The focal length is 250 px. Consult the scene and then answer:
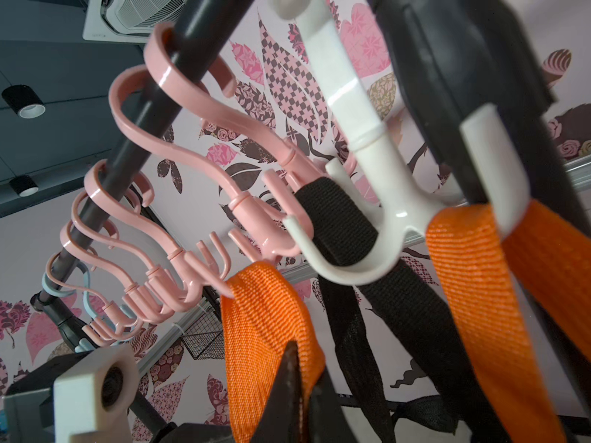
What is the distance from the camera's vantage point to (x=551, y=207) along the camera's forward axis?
0.241ft

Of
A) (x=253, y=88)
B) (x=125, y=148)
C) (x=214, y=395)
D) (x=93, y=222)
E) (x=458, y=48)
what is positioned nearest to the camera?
(x=458, y=48)

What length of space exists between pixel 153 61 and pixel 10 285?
82.9cm

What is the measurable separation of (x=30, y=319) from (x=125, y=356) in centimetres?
71.2

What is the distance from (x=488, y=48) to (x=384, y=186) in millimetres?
42

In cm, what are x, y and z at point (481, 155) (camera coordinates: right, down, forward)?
(5.3, -1.8, 6.8)

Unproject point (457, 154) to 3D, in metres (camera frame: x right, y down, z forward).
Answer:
(0.049, -0.019, 0.072)

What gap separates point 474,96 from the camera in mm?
65

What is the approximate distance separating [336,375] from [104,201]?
0.290 meters

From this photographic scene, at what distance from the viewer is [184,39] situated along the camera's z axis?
0.324 feet

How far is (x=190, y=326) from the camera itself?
0.824 metres

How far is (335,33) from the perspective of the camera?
7.4 cm

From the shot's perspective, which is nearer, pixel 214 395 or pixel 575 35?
pixel 575 35

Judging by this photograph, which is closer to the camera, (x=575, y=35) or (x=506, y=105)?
(x=506, y=105)

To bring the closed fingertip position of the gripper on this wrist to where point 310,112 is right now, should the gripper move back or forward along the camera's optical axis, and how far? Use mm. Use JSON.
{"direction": "forward", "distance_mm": 346}

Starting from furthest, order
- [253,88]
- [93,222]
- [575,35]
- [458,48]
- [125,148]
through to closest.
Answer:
[253,88]
[575,35]
[93,222]
[125,148]
[458,48]

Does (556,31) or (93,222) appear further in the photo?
(556,31)

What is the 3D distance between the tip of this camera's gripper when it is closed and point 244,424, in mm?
53

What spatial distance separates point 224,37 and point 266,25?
386 millimetres

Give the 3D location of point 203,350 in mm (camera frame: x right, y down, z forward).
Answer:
(-298, 388, 828)

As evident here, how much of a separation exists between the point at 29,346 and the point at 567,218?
3.009ft

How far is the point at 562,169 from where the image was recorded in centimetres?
6.9

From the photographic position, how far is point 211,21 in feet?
0.309

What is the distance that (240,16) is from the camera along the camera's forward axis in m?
0.096

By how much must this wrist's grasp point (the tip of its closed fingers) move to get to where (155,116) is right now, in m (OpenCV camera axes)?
(-0.072, -0.096, 0.026)

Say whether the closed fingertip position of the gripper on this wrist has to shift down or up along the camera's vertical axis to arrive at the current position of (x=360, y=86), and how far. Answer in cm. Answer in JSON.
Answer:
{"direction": "up", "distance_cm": 8.8}

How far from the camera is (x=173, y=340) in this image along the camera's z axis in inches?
30.78
